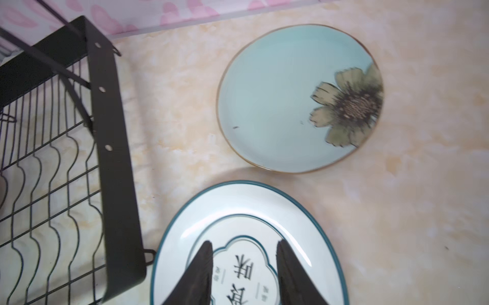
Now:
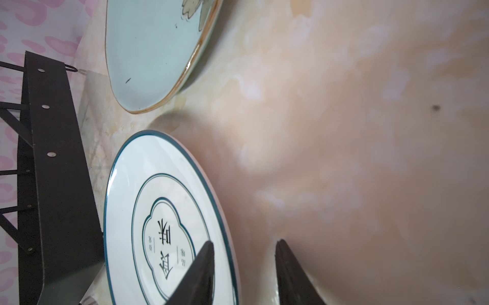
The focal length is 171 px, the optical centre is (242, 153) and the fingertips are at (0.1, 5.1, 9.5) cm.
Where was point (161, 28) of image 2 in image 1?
[284, 113]
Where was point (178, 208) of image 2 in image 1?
[268, 251]
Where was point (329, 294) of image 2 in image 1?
out of view
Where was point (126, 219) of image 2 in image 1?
[187, 243]
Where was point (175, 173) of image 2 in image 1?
[274, 223]
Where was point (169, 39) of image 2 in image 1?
[291, 126]
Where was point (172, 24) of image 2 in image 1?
[297, 119]
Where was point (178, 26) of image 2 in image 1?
[303, 124]
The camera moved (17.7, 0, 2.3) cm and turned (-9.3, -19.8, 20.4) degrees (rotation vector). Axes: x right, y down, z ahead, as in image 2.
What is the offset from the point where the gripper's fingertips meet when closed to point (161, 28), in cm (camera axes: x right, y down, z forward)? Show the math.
Match in image 1: (284, 113)
Lens distortion: small
Without the rotation = (284, 113) rotated by (9.3, 19.8, -20.4) degrees = (332, 47)
Shift in x = 332 - 161 = 171 px
Pixels from centre = 332 - 242 = 90 px
Depth = (focal length * move right - pixels from centre * move ahead) / shift = (171 * 17.7 - 90 * 2.3) / 171 = (3026.7 - 207) / 171 = 2819.7 / 171 = 16.5 cm
Right of the camera: about -7.8 cm
Down from the camera: about -11.3 cm
Offset = (right, down, depth) - fingertips = (-7.8, -11.3, 16.5) - (0.1, 5.1, 9.5) = (-7.9, -16.4, 7.0) cm
Between the fingers? no
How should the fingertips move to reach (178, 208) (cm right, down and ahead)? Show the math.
Match in image 1: (268, 251)
Lens distortion: small
Without the rotation = (268, 251) rotated by (9.3, 19.8, -20.4) degrees = (361, 202)
Shift in x = 361 - 178 = 183 px
Pixels from centre = 361 - 242 = 119 px
Depth = (focal length * move right - pixels from centre * move ahead) / shift = (171 * 17.7 - 119 * 2.3) / 183 = (3026.7 - 273.7) / 183 = 2753 / 183 = 15.0 cm
Right of the camera: about -5.7 cm
Down from the camera: about 4.6 cm
Offset = (right, down, depth) - fingertips = (-5.7, 4.6, 15.0) - (0.1, 5.1, 9.5) = (-5.8, -0.5, 5.5) cm
Between the fingers? no
